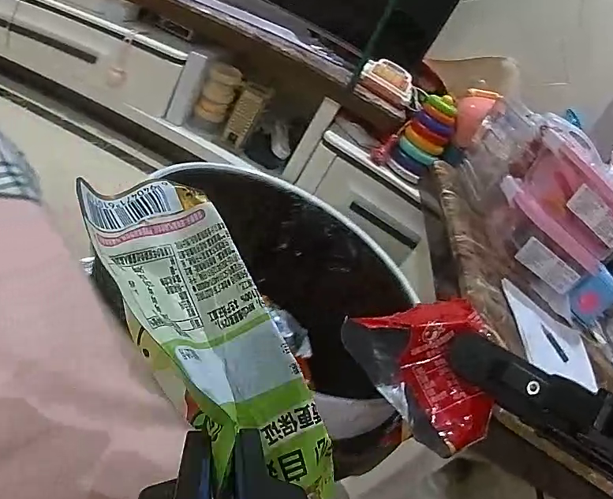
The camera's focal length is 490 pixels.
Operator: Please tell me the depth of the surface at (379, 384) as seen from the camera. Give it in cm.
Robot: 19.4 cm.
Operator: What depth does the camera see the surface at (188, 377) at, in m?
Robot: 0.107 m.
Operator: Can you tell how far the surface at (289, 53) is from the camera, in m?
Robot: 1.171 m.
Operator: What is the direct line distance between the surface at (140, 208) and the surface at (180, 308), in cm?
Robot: 3.3 cm.
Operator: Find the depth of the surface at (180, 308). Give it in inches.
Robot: 4.6 in.
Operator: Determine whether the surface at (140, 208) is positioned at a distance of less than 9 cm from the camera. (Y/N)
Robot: N.
